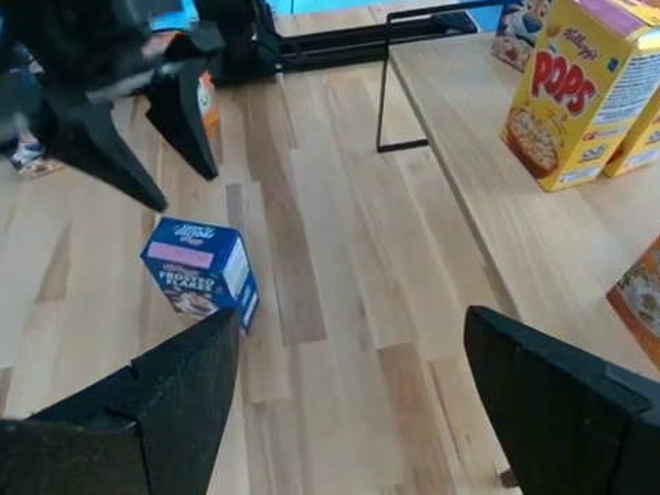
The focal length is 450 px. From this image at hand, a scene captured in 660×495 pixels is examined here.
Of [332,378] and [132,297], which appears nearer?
[332,378]

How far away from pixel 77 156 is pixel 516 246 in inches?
11.78

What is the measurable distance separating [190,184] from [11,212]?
0.23 metres

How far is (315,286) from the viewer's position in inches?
18.70

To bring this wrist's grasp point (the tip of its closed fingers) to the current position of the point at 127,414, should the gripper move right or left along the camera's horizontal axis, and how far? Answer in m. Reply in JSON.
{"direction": "left", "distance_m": 0.034}

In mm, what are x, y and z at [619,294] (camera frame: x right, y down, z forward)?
(183, 30, 286)

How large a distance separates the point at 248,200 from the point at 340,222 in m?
0.12

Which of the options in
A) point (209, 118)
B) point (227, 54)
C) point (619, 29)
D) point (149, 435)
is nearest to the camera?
point (149, 435)

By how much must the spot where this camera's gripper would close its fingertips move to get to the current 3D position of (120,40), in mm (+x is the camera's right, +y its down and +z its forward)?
(-132, -142, 150)

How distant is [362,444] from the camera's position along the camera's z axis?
382 mm

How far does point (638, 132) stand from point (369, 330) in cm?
27.4

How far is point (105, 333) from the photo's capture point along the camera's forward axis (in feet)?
1.46

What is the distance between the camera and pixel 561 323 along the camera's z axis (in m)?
0.29

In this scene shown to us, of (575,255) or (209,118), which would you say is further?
(209,118)

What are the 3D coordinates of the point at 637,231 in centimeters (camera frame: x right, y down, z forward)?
(22.2, -1.1, 32.7)

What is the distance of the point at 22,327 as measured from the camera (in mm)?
449

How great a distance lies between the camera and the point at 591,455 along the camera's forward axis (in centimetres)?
6.5

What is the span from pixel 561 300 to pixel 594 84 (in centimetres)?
13.8

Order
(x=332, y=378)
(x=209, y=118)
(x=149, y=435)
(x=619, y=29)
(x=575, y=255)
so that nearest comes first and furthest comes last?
(x=149, y=435), (x=619, y=29), (x=575, y=255), (x=332, y=378), (x=209, y=118)

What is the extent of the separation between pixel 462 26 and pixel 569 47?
1.644ft

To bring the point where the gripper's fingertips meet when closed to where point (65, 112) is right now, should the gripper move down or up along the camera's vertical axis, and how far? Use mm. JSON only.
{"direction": "up", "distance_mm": 93}

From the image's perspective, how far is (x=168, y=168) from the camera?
58.5cm

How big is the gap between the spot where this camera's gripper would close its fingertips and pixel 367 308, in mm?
354

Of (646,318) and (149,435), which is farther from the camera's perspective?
(646,318)

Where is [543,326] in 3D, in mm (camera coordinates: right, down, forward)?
(135, 50, 285)

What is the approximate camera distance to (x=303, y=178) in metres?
0.57

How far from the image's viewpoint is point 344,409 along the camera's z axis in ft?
1.31
